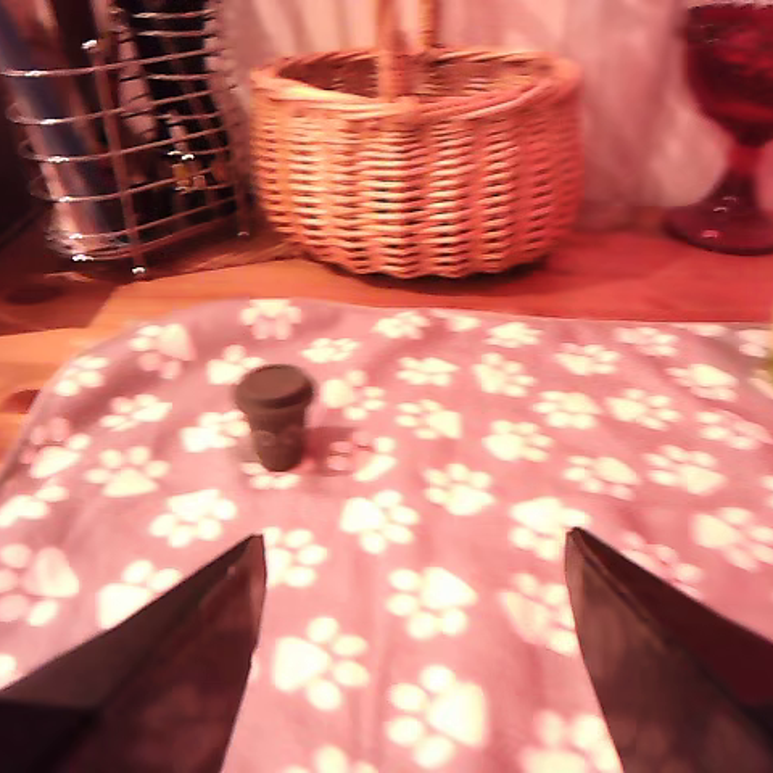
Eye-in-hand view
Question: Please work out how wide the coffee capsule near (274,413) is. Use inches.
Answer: 1.1 in

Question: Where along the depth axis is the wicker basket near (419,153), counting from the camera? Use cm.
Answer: 41.7 cm

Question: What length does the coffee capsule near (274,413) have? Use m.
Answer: 0.046 m

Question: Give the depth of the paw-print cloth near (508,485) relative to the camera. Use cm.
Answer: 32.1 cm

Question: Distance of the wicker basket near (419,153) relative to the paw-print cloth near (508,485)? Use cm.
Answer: 20.5 cm

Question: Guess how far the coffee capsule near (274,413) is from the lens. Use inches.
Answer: 11.9 in

